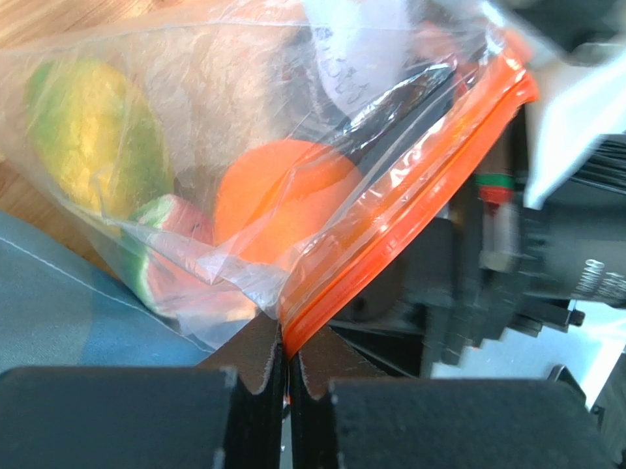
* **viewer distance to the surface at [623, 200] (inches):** 5.1
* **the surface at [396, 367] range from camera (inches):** 6.4
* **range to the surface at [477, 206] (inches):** 4.9
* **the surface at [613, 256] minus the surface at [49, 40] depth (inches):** -4.6
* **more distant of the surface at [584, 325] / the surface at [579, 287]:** surface at [584, 325]
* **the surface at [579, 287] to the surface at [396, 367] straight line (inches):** 2.7
